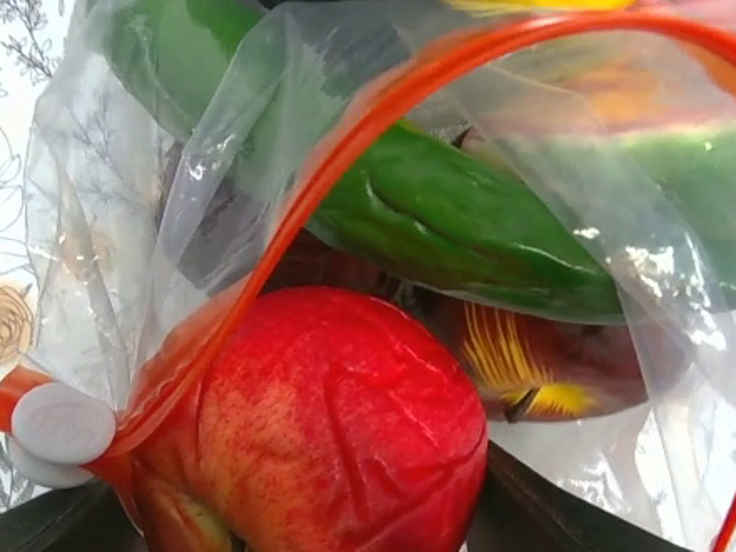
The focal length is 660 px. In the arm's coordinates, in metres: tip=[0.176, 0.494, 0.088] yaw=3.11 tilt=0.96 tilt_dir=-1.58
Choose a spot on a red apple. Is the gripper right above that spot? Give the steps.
Red apple: at (317, 444)
Where the gripper would land: (311, 451)
Offset right in the image ~ 0.003 m
Offset up in the image ~ 0.003 m
Image right, in the arm's axes = (cos(yaw), sin(yaw)) = (cos(3.11), sin(3.11)) = (-1.000, 0.032)
Image up, in the arm's axes = (-sin(yaw), cos(yaw)) = (-0.032, -1.000)
Move = offset right * image right + offset up * image up = 0.003 * (-1.000, 0.032) + 0.003 * (-0.032, -1.000) = (-0.003, -0.003) m
New position = tip + move = (0.176, 0.494) + (-0.003, -0.003) = (0.173, 0.491) m
Distance to move = sqrt((-0.003)**2 + (-0.003)**2) = 0.004 m
Lined up (within 0.02 m)? 0.004 < 0.02, so yes
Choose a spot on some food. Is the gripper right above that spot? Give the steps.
Food: at (543, 377)
Where the gripper would land: (311, 451)
Offset right in the image ~ 0.053 m
Offset up in the image ~ 0.017 m
Image right, in the arm's axes = (cos(yaw), sin(yaw)) = (cos(3.11), sin(3.11)) = (-1.000, 0.032)
Image up, in the arm's axes = (-sin(yaw), cos(yaw)) = (-0.032, -1.000)
Move = offset right * image right + offset up * image up = 0.053 * (-1.000, 0.032) + 0.017 * (-0.032, -1.000) = (-0.054, -0.015) m
New position = tip + move = (0.176, 0.494) + (-0.054, -0.015) = (0.122, 0.479) m
Distance to move = sqrt((-0.054)**2 + (-0.015)**2) = 0.056 m
Lined up (within 0.02 m)? 0.056 >= 0.02, so no
